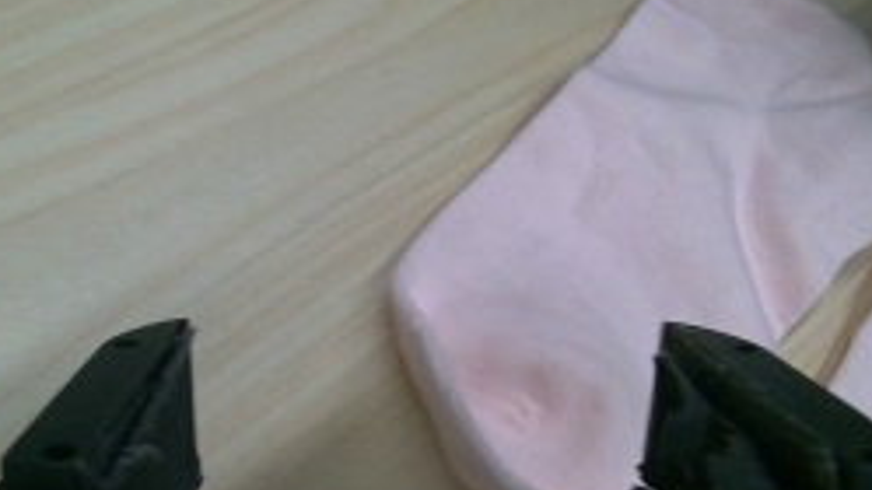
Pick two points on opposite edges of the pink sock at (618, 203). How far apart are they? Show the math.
Real size ≈ 7.6 cm
Edge pixels: (530, 128), (774, 337)
Apparent size = √((774 - 530)² + (337 - 128)²) = 321 px
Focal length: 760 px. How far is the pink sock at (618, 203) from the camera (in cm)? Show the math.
Depth = focal length · real size / apparent size = 760 · 7.6 / 321 = 18.0 cm
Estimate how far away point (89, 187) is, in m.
0.149
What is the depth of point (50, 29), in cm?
15.8
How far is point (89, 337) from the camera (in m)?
0.140
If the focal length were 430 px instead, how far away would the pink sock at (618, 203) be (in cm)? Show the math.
Depth = focal length · real size / apparent size = 430 · 7.6 / 321 = 10.2 cm
